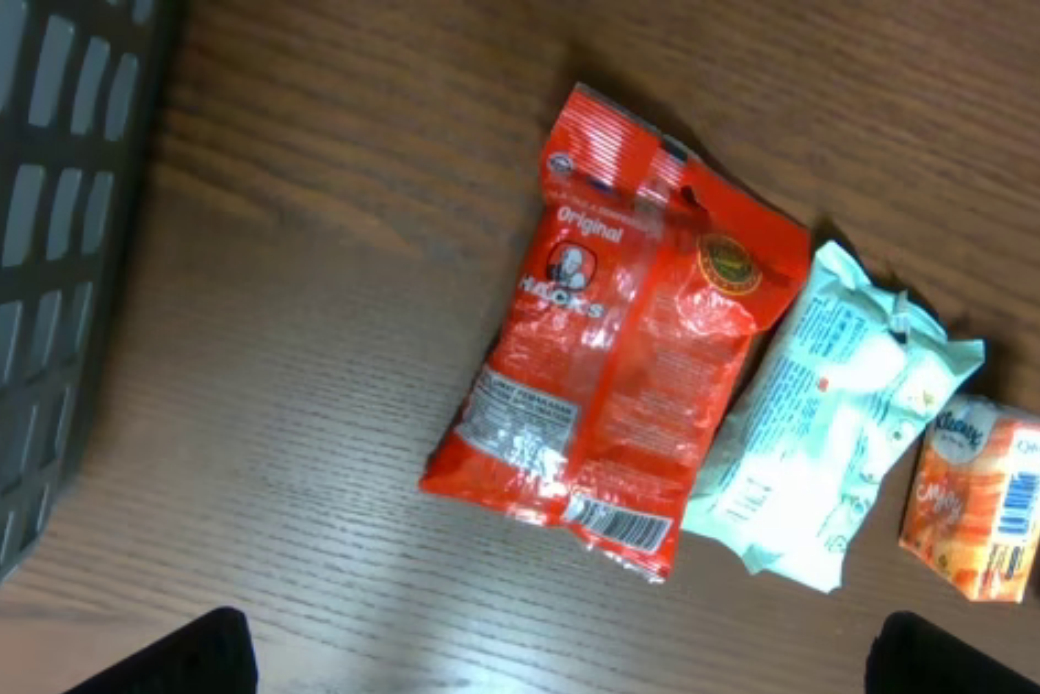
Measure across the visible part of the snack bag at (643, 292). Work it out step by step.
Physical size ~ 15.0 cm
Edges: (554, 524), (696, 158)
Apparent size = sqrt((696 - 554)**2 + (524 - 158)**2) = 393 px
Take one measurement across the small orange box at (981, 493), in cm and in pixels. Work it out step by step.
Physical size ~ 7.3 cm
Edges: (953, 582), (1008, 408)
Apparent size = sqrt((1008 - 953)**2 + (582 - 408)**2) = 182 px
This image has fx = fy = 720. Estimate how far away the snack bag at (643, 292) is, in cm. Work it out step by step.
Depth = focal length * physical size / apparent size = 720 * 15.0 / 393 = 27.5 cm
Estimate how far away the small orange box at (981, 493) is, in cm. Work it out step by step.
Depth = focal length * physical size / apparent size = 720 * 7.3 / 182 = 28.9 cm
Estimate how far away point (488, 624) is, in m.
0.32
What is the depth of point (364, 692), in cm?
32.4
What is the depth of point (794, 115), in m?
0.28
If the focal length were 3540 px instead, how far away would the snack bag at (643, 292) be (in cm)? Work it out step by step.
Depth = focal length * physical size / apparent size = 3540 * 15.0 / 393 = 135.1 cm
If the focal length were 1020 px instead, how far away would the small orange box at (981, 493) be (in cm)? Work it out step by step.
Depth = focal length * physical size / apparent size = 1020 * 7.3 / 182 = 40.9 cm
